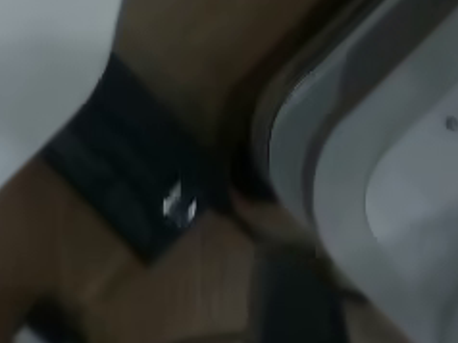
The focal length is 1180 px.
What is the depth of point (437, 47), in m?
0.67
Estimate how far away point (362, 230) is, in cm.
66.7
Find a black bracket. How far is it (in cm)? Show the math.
Location: (127, 158)
Edges: (92, 207), (179, 122)
Apparent span = √((179 - 92)² + (207 - 122)²) = 122 px
Actual span ≈ 11.9 cm
Distance from the camera = focal length · actual span / apparent span = 1180 · 11.9 / 122 = 115.1 cm
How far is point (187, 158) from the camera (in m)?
1.14
